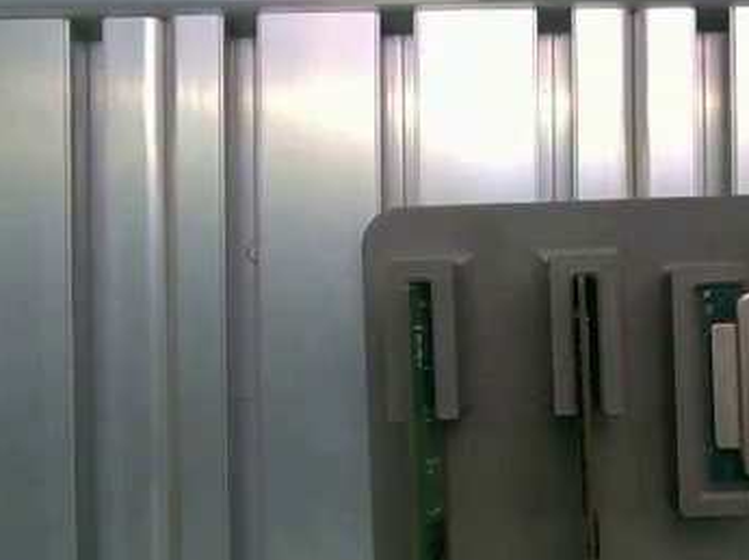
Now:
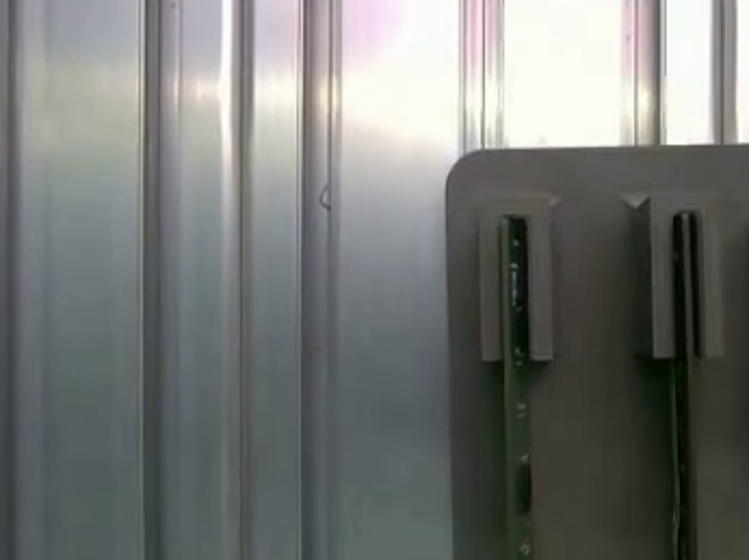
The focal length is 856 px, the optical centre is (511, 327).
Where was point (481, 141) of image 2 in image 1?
[399, 192]
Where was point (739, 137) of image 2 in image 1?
[651, 184]
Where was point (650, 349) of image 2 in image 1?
[552, 406]
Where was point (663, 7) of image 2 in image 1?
[575, 61]
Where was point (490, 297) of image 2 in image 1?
[396, 355]
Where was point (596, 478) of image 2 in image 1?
[510, 526]
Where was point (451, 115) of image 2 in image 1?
[369, 167]
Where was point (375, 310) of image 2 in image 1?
[296, 362]
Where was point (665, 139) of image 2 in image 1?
[578, 186]
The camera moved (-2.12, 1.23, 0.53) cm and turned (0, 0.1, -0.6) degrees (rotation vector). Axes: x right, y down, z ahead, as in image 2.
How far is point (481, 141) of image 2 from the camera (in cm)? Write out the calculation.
Match in image 1: (399, 192)
Lens distortion: small
Corrected for the turn = (399, 192) rotated by (0, -0.1, 0.6) degrees = (399, 191)
Shift in x = 399 - 481 = -82 px
Pixels from centre = 399 - 511 = -112 px
Depth = (focal length * move right - pixels from centre * move ahead) / shift = (856 * (-2.12) - (-112) * 0.53) / (-82) = (-1814.72 - (-59.36)) / (-82) = -1755.36 / (-82) = 21.4 cm
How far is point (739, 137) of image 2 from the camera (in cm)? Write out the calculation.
Match in image 1: (651, 184)
Lens distortion: small
Corrected for the turn = (651, 184) rotated by (0, -0.1, 0.6) degrees = (651, 186)
Shift in x = 651 - 739 = -88 px
Pixels from centre = 651 - 511 = 140 px
Depth = (focal length * move right - pixels from centre * move ahead) / shift = (856 * (-2.12) - 140 * 0.53) / (-88) = (-1814.72 - 74.2) / (-88) = -1888.92 / (-88) = 21.5 cm
